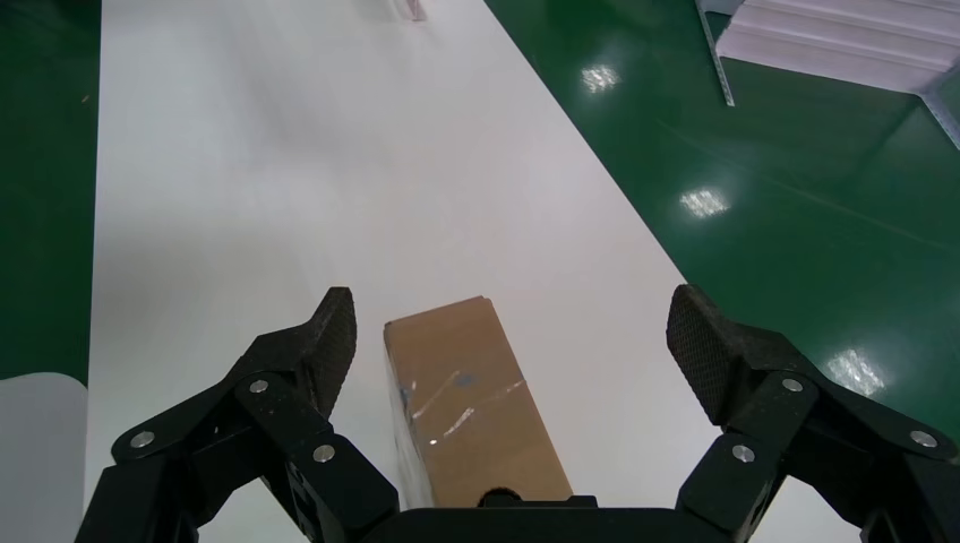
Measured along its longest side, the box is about 3.1 in.
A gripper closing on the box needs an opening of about 2.1 in.
